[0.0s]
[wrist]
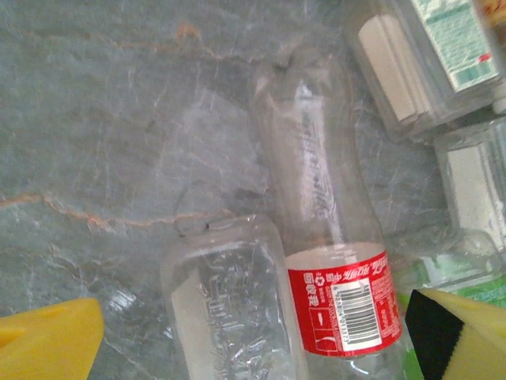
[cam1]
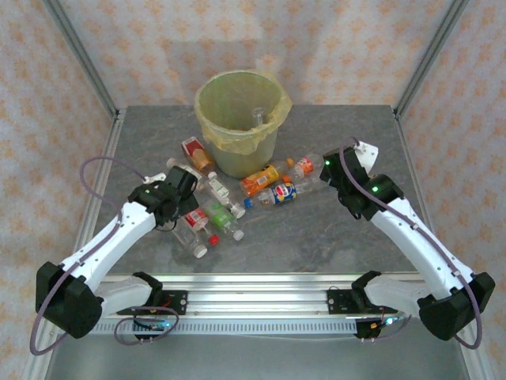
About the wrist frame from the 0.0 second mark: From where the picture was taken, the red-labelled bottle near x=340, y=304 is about 0.157 m away.
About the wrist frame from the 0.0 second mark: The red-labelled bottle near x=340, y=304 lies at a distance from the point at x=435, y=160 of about 0.135 m.
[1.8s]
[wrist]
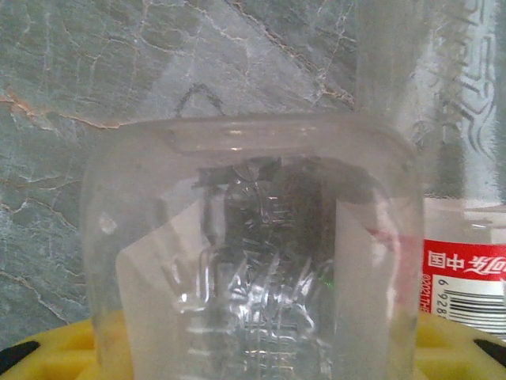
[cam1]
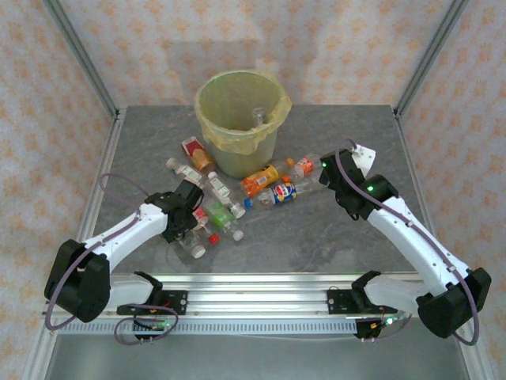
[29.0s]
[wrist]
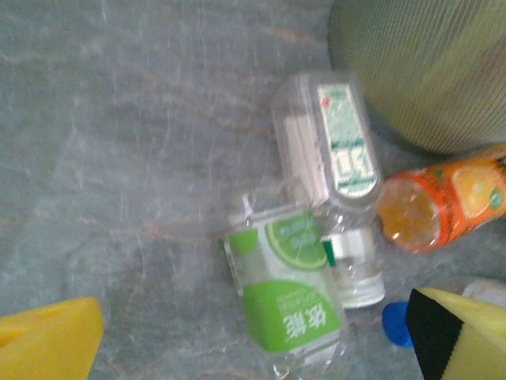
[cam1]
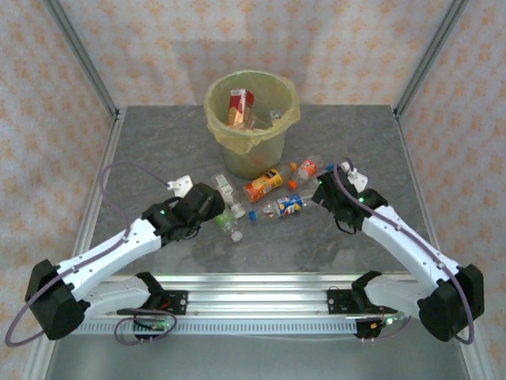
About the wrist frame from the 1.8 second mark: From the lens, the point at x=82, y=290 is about 0.138 m away.
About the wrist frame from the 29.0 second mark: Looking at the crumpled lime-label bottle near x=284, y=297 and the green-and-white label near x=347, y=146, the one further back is the green-and-white label.
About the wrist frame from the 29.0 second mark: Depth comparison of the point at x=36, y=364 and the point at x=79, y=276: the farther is the point at x=79, y=276.
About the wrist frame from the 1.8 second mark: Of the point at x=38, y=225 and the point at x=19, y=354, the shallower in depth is the point at x=19, y=354.
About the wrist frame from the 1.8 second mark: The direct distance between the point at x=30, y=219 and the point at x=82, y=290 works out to 0.038 m.
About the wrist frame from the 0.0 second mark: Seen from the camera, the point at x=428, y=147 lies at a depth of 0.222 m.
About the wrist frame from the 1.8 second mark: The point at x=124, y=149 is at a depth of 0.129 m.
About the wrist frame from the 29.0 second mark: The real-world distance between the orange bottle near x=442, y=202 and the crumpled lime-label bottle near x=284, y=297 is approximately 0.134 m.
